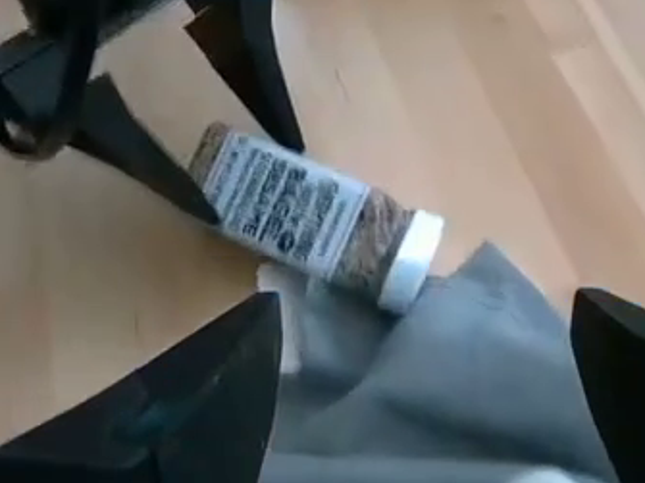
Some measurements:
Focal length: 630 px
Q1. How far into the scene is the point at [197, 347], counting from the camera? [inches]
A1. roughly 3.3 inches

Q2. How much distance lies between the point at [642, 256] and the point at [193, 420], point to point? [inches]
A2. roughly 11.1 inches

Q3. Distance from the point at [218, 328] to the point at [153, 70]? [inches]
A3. roughly 11.1 inches

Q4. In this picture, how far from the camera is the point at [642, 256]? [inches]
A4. roughly 11.6 inches

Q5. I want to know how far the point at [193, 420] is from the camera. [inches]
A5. roughly 2.7 inches

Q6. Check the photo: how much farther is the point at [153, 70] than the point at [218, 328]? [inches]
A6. roughly 9.9 inches

